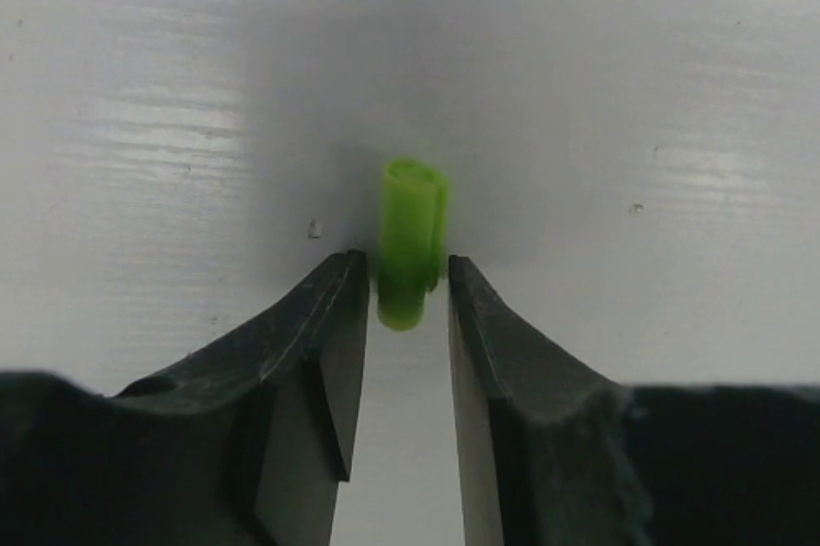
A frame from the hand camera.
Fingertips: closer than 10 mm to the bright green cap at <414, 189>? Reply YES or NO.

NO

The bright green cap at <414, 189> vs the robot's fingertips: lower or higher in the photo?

higher

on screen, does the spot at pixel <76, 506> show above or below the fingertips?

below

